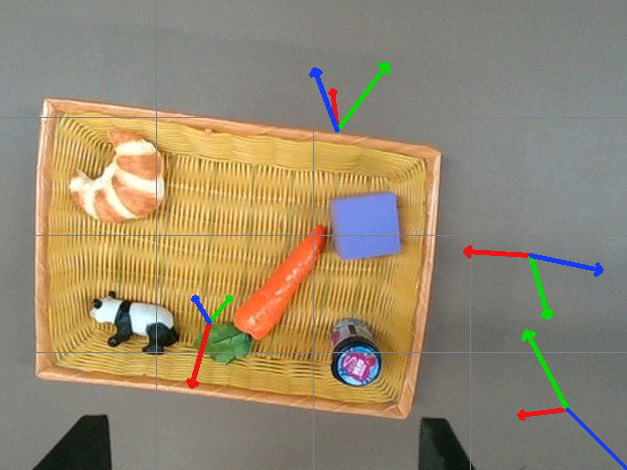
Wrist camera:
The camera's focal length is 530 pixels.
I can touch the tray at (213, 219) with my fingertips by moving 8.3 centimeters to the left, 5.9 centimeters up and 42.5 centimeters forward.
